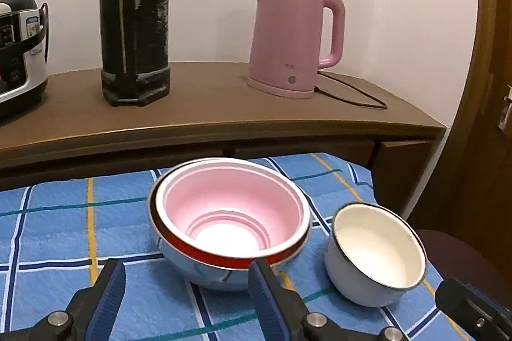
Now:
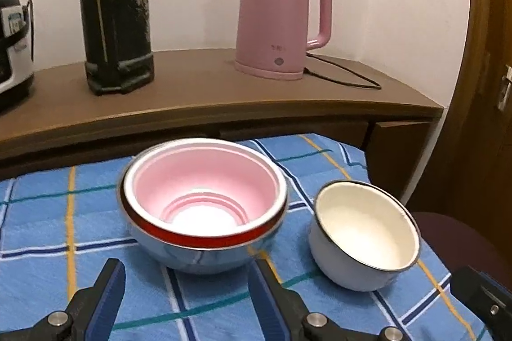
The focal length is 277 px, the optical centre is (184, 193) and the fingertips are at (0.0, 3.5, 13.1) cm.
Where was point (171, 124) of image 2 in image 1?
[189, 139]
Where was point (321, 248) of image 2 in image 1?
[336, 266]
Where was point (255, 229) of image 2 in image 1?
[281, 252]
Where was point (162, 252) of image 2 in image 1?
[191, 269]
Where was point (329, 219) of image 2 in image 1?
[343, 239]
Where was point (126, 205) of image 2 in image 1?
[157, 221]
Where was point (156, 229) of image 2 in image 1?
[186, 246]
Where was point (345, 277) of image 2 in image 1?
[357, 293]
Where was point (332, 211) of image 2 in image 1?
[346, 232]
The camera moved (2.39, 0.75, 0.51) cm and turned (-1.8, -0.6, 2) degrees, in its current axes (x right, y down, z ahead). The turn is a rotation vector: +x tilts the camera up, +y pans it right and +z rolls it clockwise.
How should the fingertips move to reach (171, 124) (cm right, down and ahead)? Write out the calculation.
Match in image 1: (189, 139)
Lens distortion: small
With the camera's turn undone = (189, 139) rotated by (1.8, 0.6, -2) degrees = (190, 130)
Disparity in x = 190 - 171 = 19 px
Pixels from centre = 190 - 184 = 6 px
Depth = (focal length · move right - pixels from centre · move ahead) / disparity = (277 · 2.39 - 6 · 0.51) / 19 = (662.03 - 3.06) / 19 = 658.97 / 19 = 34.7 cm
Right of the camera ≈ -1.6 cm
Down from the camera ≈ -8.9 cm
From the fingertips = (right, down, depth) - fingertips = (-1.6, -8.9, 34.7) - (0.0, 3.5, 13.1) = (-1.6, -12.4, 21.6) cm
Between the fingers? no
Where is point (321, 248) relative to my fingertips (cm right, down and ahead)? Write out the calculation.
Match in image 1: (336, 266)
Lens distortion: too large to triangulate
Depth ≈ 18.3 cm
Right of the camera ≈ 10.1 cm
Down from the camera ≈ 4.0 cm
From the fingertips = (right, down, depth) - fingertips = (10.1, 4.0, 18.3) - (0.0, 3.5, 13.1) = (10.1, 0.5, 5.2) cm
Between the fingers? no
